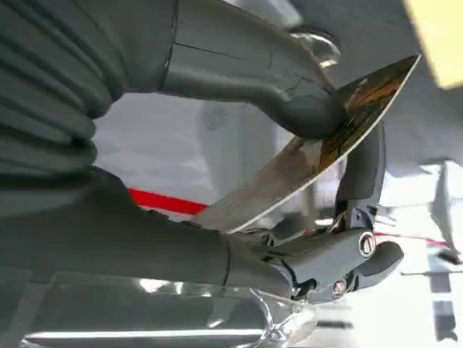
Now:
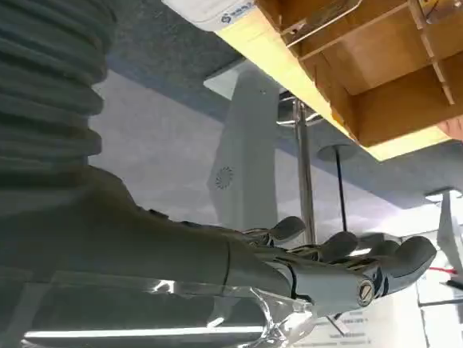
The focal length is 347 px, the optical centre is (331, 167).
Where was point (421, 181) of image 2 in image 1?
[419, 148]
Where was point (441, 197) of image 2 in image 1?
[437, 167]
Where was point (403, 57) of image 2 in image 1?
out of view
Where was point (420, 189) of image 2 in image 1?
[415, 157]
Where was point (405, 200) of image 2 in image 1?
[399, 168]
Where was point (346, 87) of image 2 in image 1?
out of view
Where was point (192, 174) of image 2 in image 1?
[175, 121]
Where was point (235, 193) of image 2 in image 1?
[229, 136]
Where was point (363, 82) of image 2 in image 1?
out of view
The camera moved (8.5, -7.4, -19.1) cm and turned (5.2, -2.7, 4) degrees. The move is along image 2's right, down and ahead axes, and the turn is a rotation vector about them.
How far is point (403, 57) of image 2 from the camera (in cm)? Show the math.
Match in image 1: out of view, so can't triangulate
Depth by eye ≈ 32.3 cm
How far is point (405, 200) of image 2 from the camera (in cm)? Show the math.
Match in image 1: (399, 168)
Lens distortion: small
Corrected for the turn = (399, 168) rotated by (-5.2, 2.7, -4) degrees = (417, 194)
Shift in x = 417 − 405 = 12 px
Pixels from centre = 417 − 331 = 86 px
Depth = (focal length × move right − pixels from centre × move ahead) ÷ shift = (347 × 8.5 − 86 × (-19.1)) ÷ 12 = (2949.5 − (-1642.6)) ÷ 12 = 4592.1 ÷ 12 = 382.7 cm
